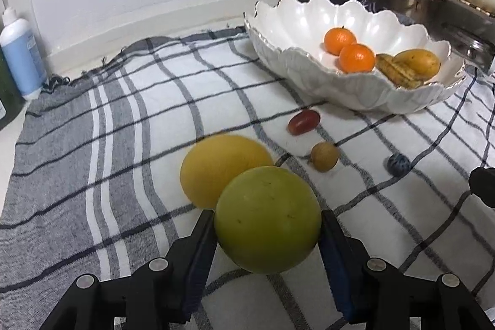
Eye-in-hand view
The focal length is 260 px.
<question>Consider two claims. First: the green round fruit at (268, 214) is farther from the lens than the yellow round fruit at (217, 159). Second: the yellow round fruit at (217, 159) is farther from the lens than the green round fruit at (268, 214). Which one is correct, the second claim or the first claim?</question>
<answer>the second claim</answer>
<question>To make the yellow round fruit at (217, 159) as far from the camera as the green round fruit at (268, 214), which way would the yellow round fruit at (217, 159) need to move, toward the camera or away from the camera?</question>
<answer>toward the camera</answer>
